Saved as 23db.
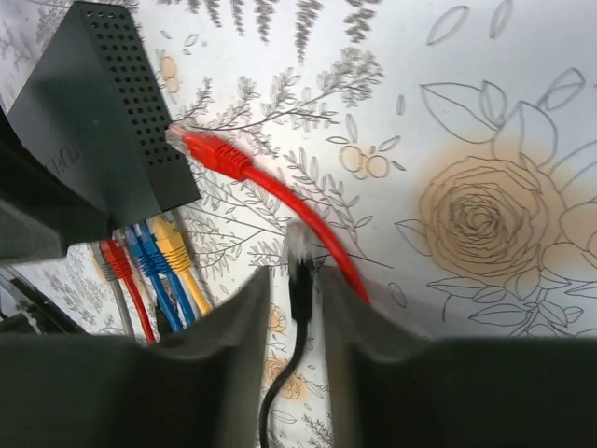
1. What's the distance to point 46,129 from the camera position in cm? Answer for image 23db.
~22.2 cm
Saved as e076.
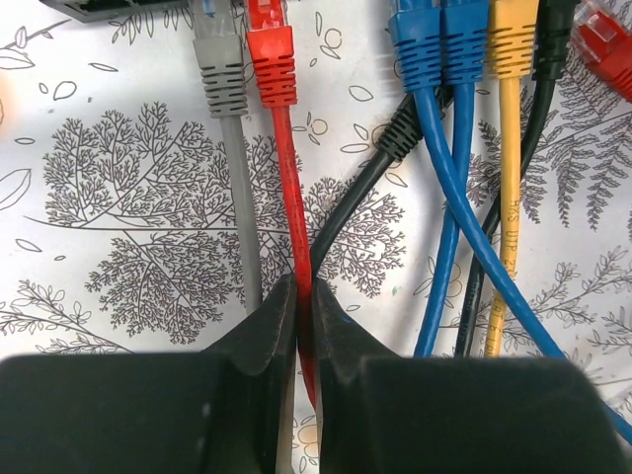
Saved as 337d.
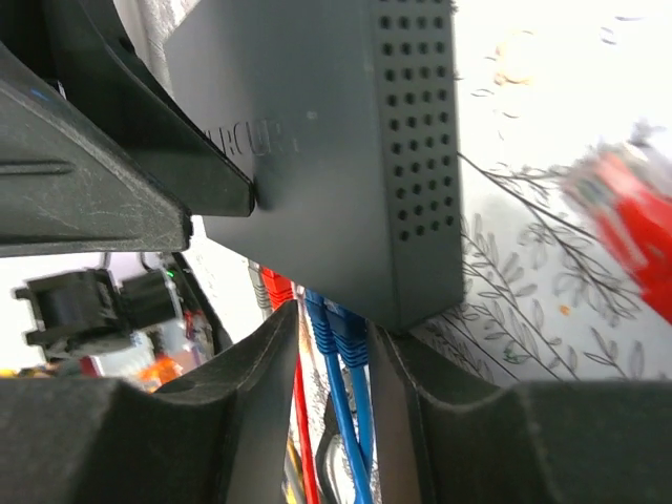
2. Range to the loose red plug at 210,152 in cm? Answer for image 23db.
~15.9 cm
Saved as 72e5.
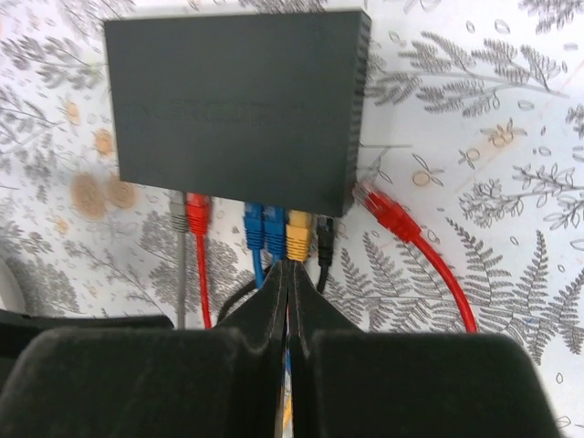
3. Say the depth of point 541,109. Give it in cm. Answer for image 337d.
~8.1 cm
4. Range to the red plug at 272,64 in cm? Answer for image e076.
~11.1 cm
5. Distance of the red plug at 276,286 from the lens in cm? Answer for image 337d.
~18.9 cm
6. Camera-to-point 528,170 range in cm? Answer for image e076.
~14.5 cm
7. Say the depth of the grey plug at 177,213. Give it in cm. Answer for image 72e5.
~24.3 cm
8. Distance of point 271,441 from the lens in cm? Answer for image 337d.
~8.4 cm
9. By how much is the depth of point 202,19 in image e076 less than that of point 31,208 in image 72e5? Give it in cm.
22.9 cm
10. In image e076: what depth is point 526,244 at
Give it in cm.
~15.5 cm
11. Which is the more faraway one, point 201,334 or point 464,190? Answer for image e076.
point 201,334
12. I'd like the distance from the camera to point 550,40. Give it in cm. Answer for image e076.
~12.1 cm
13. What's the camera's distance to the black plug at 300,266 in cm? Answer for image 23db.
~15.4 cm
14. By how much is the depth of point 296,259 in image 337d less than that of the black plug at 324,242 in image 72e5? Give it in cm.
7.3 cm
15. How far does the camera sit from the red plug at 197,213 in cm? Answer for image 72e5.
~24.0 cm
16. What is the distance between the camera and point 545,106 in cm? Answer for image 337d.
~8.1 cm
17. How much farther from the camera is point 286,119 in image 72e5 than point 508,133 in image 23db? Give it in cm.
8.4 cm
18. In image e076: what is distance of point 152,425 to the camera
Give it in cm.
~3.0 cm
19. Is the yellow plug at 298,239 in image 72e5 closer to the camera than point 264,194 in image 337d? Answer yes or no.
no
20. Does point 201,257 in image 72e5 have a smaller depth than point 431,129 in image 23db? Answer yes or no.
no
